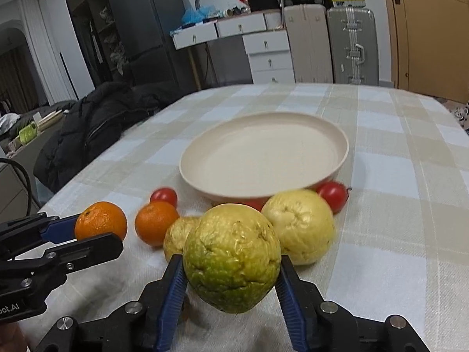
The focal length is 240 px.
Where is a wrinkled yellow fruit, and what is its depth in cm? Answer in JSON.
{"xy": [176, 234], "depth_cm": 17.6}
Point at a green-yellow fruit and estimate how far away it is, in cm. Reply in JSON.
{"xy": [233, 253], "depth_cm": 10.2}
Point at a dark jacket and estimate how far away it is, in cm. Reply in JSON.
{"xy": [96, 121], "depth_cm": 81.1}
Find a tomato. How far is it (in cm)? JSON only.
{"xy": [170, 195], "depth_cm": 26.6}
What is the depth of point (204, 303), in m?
0.18
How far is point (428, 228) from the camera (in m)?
0.17
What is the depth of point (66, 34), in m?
2.25
